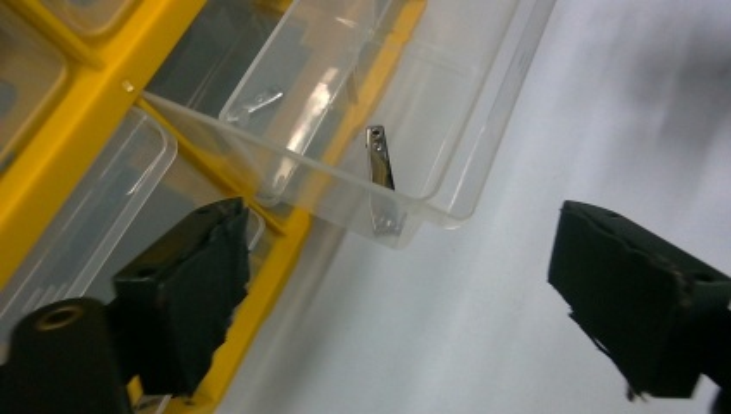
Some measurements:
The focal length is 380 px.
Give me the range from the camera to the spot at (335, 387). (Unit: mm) In camera coordinates, the spot at (335, 387) has a depth of 268 millimetres.
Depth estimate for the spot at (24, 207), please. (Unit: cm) The spot at (24, 207) lies at roughly 9.1 centimetres from the camera.
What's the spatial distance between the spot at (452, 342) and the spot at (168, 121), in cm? The Euclidean distance from the spot at (452, 342) to the spot at (168, 121) measures 23.5 centimetres.
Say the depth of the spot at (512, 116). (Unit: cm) The depth of the spot at (512, 116) is 32.5 centimetres.
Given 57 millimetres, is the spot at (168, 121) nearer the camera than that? Nope
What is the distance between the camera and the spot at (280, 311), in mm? The camera sees the spot at (280, 311) at a depth of 285 millimetres.
